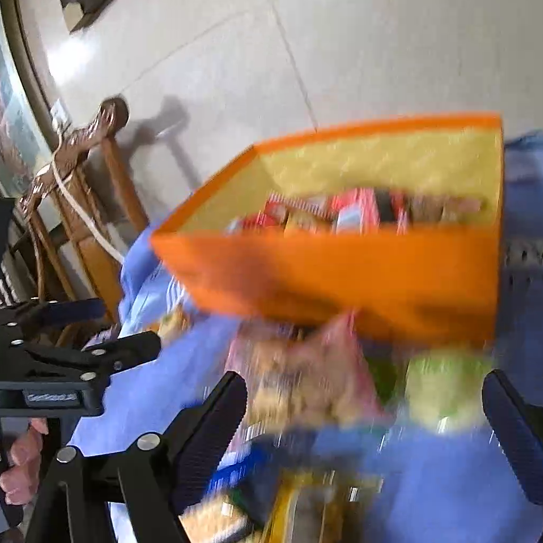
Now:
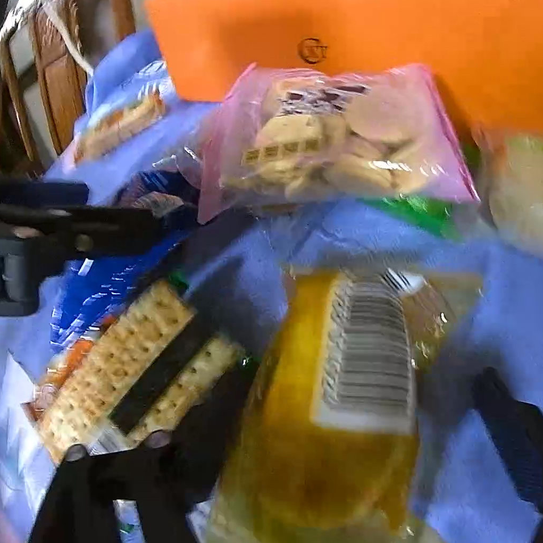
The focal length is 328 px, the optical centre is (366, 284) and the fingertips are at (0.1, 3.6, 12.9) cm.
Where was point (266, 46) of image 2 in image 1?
[249, 278]
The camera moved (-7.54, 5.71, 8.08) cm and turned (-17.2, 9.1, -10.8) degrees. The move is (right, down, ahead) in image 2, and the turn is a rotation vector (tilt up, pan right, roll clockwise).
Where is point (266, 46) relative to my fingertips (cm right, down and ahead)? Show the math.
Same point in image 1: (249, 278)
Lens distortion: too large to triangulate
Depth by eye ≈ 16.2 cm
Right of the camera ≈ -6.4 cm
Down from the camera ≈ -15.3 cm
From the fingertips = (right, down, depth) - fingertips = (-6.4, -15.3, 16.2) - (0.1, 3.6, 12.9) = (-6.5, -18.9, 3.3) cm
Between the fingers? no
